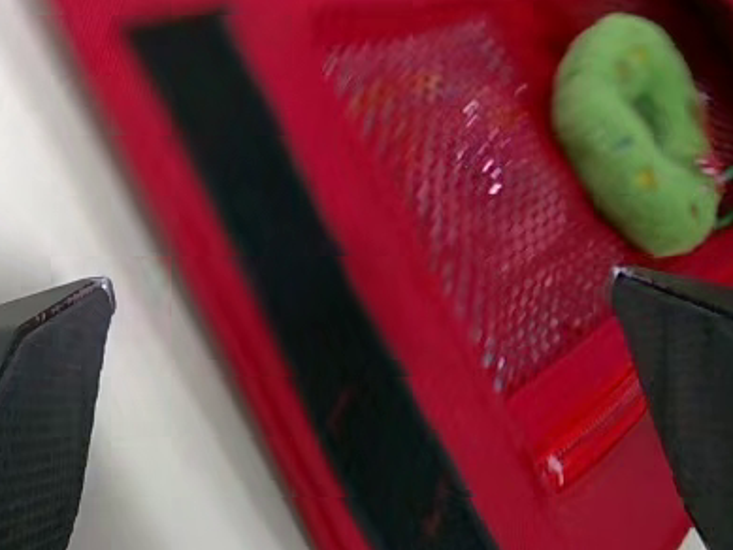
In this picture, how far from the camera is the spot at pixel (441, 547) (metres)? -> About 0.130 m.
Where along the depth axis is the spot at pixel (31, 110), counting from the camera (metres)? -> 0.114 m or so.
Depth estimate for the spot at pixel (441, 95), please. In metres, please. -> Roughly 0.180 m from the viewpoint.
From the camera's point of view, which is nearer: the spot at pixel (573, 147) or the spot at pixel (121, 106)? -> The nearer one is the spot at pixel (121, 106).
Guess how far the spot at pixel (415, 61) is from the lens. In metres, please. -> Approximately 0.179 m.
distance camera the spot at pixel (494, 206)
In metres, please. -> The camera is 0.176 m from the spot at pixel (494, 206).
How far apart, point to point, are the spot at pixel (441, 95) and the spot at pixel (31, 110) (metres)? -> ~0.099 m
